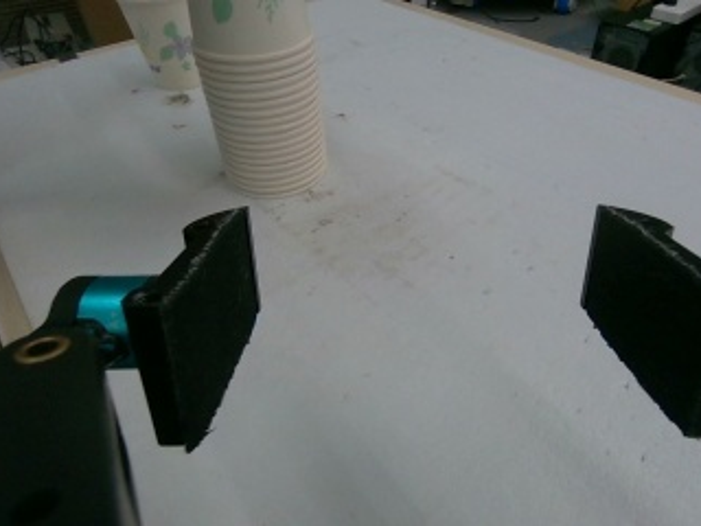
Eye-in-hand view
**Question:** Need depth of the single cup @ (167, 44) from the camera. Roughly is fine. Reply in plain English.
**Answer:** Looking through the camera, the single cup @ (167, 44) is about 0.43m away.

**Question:** Looking at this photo, what's the depth of the surface at (202, 356)? Roughly is fine. Reply in plain English.
**Answer:** Measured from the camera, the surface at (202, 356) is 0.08m away.

**Question:** Of the two, the surface at (292, 207) and the surface at (391, 75), which is closest to the camera? Reply in plain English.
**Answer:** Comparing how far the surface at (292, 207) and the surface at (391, 75) are from the camera, the nearer is the surface at (292, 207).

**Question:** the surface at (274, 174) vs the surface at (669, 281), which is further away
Reply in plain English.
**Answer:** Of the two, the surface at (274, 174) and the surface at (669, 281), the farther is the surface at (274, 174).

**Question:** Where along the depth axis is the surface at (463, 492), counting from the camera? Roughly is fine. Reply in plain English.
**Answer:** The surface at (463, 492) has a depth from the camera of 0.18m.

